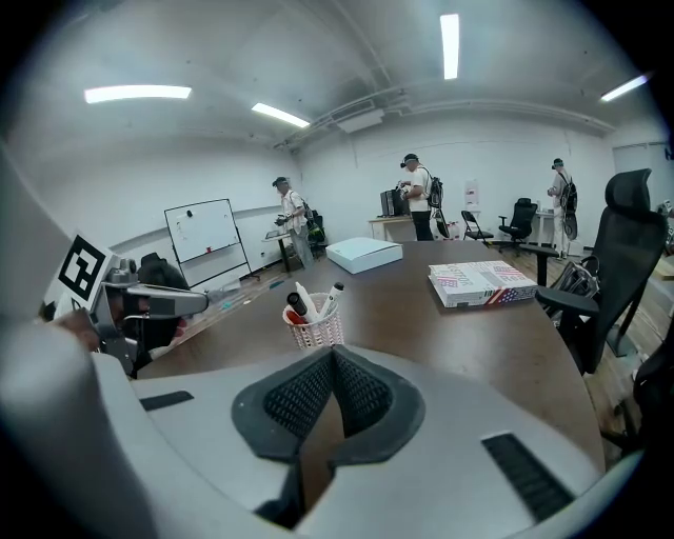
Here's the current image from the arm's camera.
Operator: distance from camera to the surface at [329, 163]?
a: 24.88 m b: 7.30 m c: 3.96 m d: 13.48 m
Robot: c
Operator: How far would I have to move to get from the surface at [457, 147] to the surface at [450, 208] in a straight line?
a: 2.21 m b: 1.32 m c: 0.79 m
Robot: b
Operator: please estimate depth for the brown table at [420, 326]
a: 0.07 m b: 0.28 m c: 0.14 m
Robot: b
Operator: So how far is the surface at [449, 206] from the brown table at [420, 326]?
a: 3.69 m b: 7.83 m
Robot: a
Operator: How far back from the lens is the surface at [202, 233]?
a: 2.35 m b: 0.80 m c: 1.37 m d: 4.02 m
Robot: a
Operator: What is the distance between the camera and the surface at [449, 206]?
a: 1.65 m b: 2.85 m
Robot: b
Operator: Does the surface at [273, 123] lie farther from the camera than the surface at [457, 147]?
a: No b: Yes
Robot: b
Operator: How far off is the surface at [202, 233] from the surface at [329, 163]?
a: 7.99 m b: 5.32 m c: 2.36 m d: 3.55 m
Robot: d
